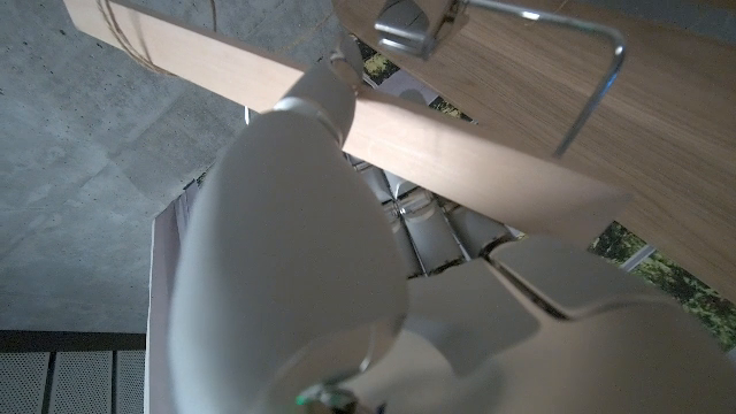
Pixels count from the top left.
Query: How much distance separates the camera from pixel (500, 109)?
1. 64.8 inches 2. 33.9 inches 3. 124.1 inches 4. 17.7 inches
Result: 4
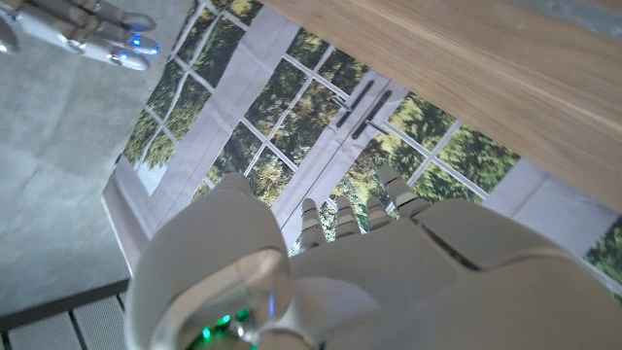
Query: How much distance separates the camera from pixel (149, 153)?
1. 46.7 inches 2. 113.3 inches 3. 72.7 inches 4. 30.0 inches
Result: 4
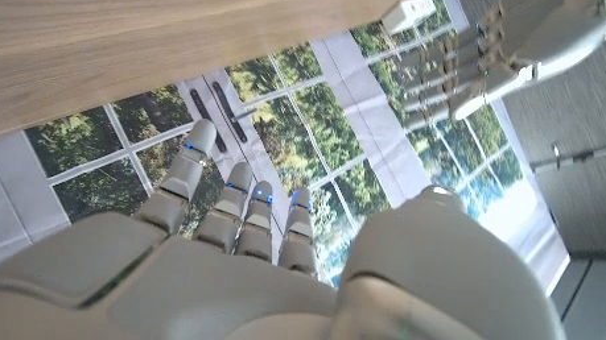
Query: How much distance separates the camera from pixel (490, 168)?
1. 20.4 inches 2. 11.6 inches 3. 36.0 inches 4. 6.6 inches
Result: 3
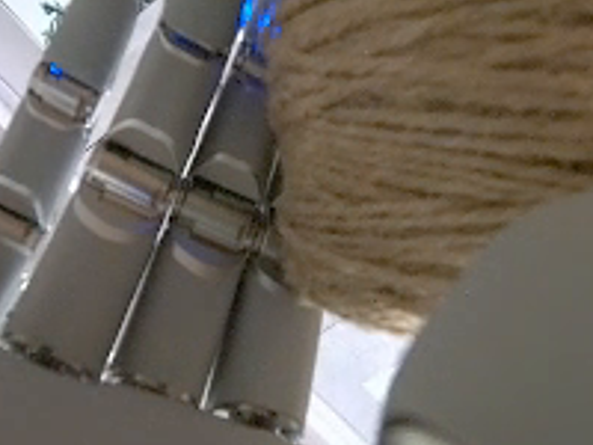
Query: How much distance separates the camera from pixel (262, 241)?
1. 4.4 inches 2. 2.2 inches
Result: 1
